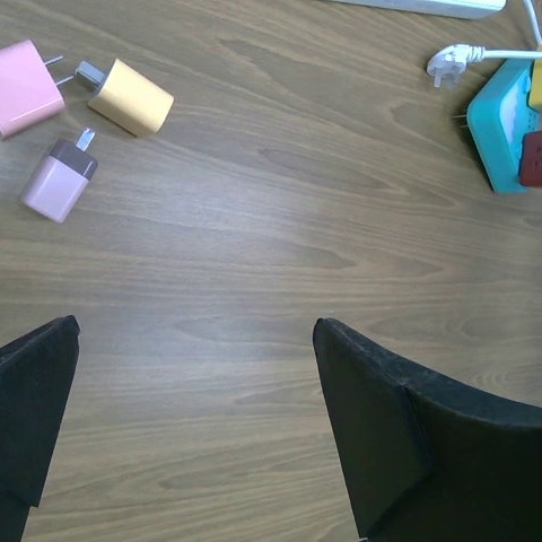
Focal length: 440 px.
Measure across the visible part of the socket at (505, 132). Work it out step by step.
Physical span ≈ 13.2 cm
Opposite edges: (496, 71), (514, 192)
Apparent span = √((514 − 496)² + (192 − 71)²) = 122 px
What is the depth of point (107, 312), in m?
0.324
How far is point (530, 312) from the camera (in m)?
0.597
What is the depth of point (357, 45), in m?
0.392
